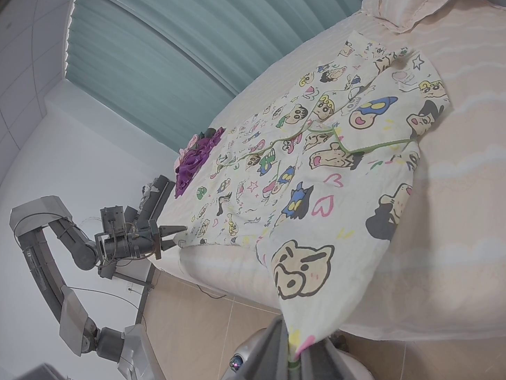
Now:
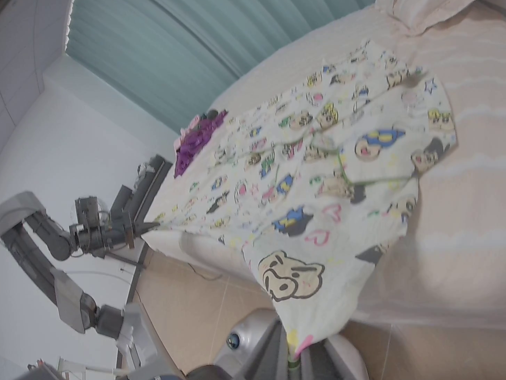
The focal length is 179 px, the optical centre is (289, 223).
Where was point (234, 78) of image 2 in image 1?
[231, 96]
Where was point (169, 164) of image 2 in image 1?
[173, 183]
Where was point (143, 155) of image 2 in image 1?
[147, 176]
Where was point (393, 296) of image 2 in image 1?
[405, 319]
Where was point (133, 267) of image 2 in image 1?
[141, 287]
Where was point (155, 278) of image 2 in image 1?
[163, 297]
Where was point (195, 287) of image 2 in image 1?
[202, 307]
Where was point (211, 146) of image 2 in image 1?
[210, 161]
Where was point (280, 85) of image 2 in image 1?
[272, 97]
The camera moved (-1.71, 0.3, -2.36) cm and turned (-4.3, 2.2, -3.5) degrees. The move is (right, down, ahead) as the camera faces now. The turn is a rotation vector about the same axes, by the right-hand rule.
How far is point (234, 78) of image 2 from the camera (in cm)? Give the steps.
Match in image 1: (231, 96)
Lens distortion: too large to triangulate
Depth ≈ 146.4 cm
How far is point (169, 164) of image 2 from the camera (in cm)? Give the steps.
Match in image 1: (173, 183)
Lens distortion: too large to triangulate
Depth ≈ 229.7 cm
